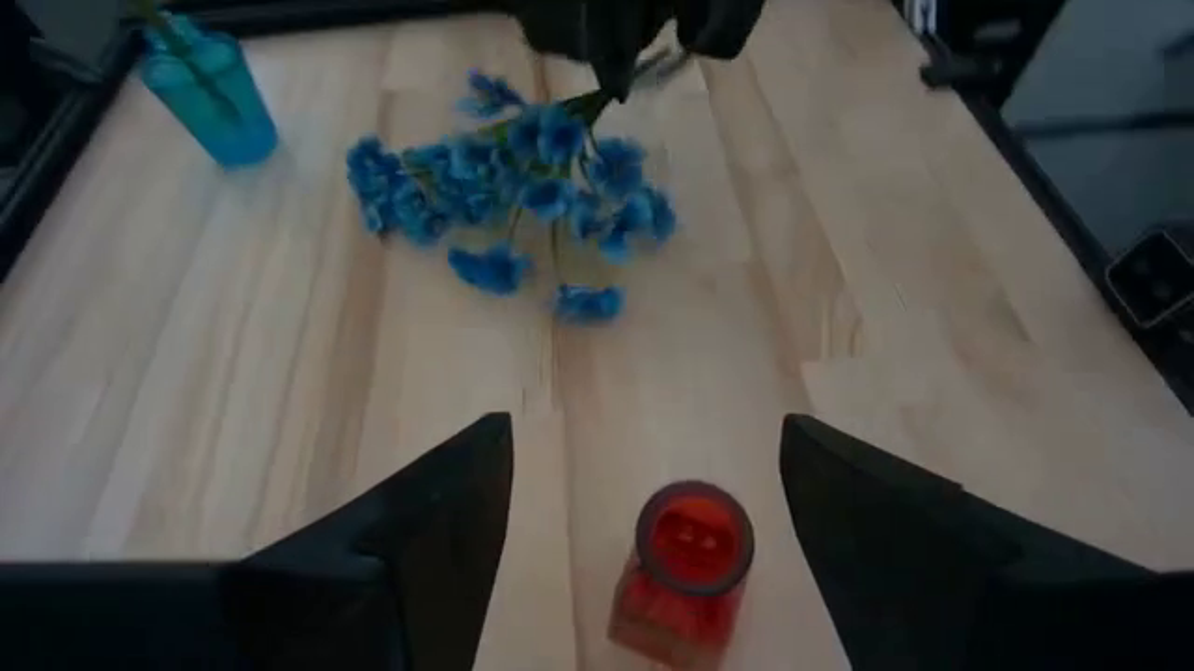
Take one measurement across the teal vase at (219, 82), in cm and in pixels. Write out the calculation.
Physical span ≈ 6.5 cm
Edge pixels: (180, 119), (245, 60)
Span in pixels = sqrt((245 - 180)^2 + (119 - 60)^2) = 88 px
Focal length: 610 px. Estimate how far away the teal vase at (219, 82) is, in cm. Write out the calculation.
Distance = focal length * physical span / span in pixels = 610 * 6.5 / 88 = 45.1 cm
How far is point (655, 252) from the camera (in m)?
0.41
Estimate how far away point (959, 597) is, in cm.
6.2
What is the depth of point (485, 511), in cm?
8.7
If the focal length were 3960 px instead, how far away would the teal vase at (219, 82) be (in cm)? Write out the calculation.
Distance = focal length * physical span / span in pixels = 3960 * 6.5 / 88 = 292.5 cm
